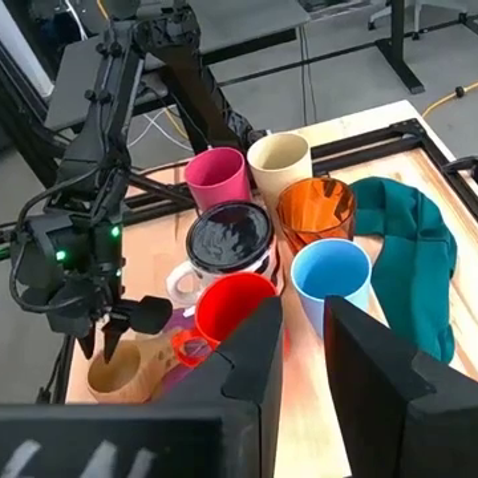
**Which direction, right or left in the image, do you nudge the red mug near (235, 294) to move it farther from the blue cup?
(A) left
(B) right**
(A) left

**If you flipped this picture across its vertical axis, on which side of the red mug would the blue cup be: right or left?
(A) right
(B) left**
(B) left

